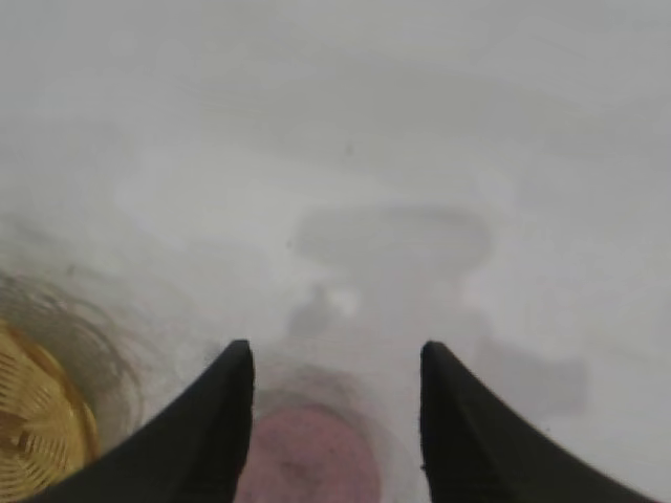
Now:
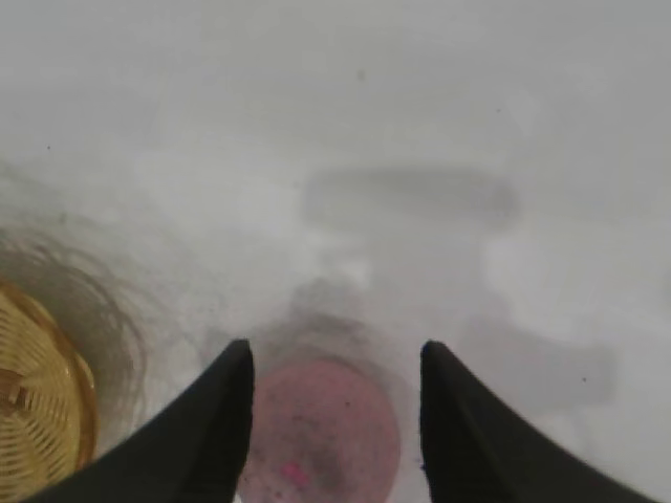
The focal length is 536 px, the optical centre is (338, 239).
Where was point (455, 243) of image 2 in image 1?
[432, 301]
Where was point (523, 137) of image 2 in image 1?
[493, 206]
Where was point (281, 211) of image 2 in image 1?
[274, 267]
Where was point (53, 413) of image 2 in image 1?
[55, 456]
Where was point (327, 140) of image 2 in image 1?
[318, 204]
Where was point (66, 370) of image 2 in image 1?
[71, 414]
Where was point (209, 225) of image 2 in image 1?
[207, 279]
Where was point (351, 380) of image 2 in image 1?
[336, 428]
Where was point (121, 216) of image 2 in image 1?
[125, 269]
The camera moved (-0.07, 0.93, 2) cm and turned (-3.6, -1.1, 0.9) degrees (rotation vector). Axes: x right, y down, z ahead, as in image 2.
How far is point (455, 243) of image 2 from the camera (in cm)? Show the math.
Match in image 1: (432, 301)
Lens distortion: small
Without the rotation = (432, 301) rotated by (3.6, 1.1, -0.9) degrees = (443, 266)
Parallax in y = 266 - 243 = 23 px
Pixels from centre = 266 - 239 = 27 px
Depth = (focal length * move down - pixels from centre * move ahead) / parallax = (536 * 0.93 - 27 * 2) / 23 = (498.48 - 54) / 23 = 444.48 / 23 = 19.3 cm
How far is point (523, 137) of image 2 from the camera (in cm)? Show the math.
Match in image 1: (493, 206)
Lens distortion: small
Without the rotation = (493, 206) rotated by (3.6, 1.1, -0.9) degrees = (504, 169)
Parallax in y = 169 - 137 = 32 px
Pixels from centre = 169 - 239 = -70 px
Depth = (focal length * move down - pixels from centre * move ahead) / parallax = (536 * 0.93 - (-70) * 2) / 32 = (498.48 - (-140)) / 32 = 638.48 / 32 = 20.0 cm
